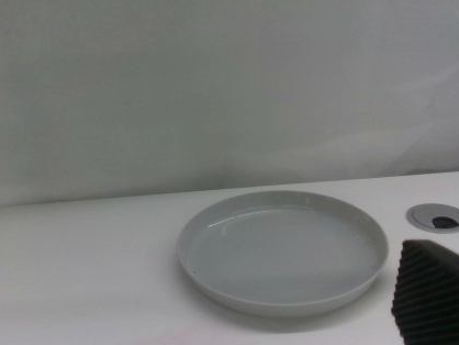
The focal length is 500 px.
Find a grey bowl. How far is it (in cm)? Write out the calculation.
Location: (283, 248)
Opposite edges: (178, 253), (388, 253)
Size in pixels = 388 - 178 = 210 px
Physical size ~ 18.2 cm
Distance from the camera = focal length * physical size / size in pixels = 500 * 18.2 / 210 = 43.3 cm
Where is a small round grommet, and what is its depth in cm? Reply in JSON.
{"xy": [438, 216], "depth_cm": 49.7}
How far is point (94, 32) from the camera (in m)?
0.55
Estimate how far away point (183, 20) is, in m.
0.55
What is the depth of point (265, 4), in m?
0.54
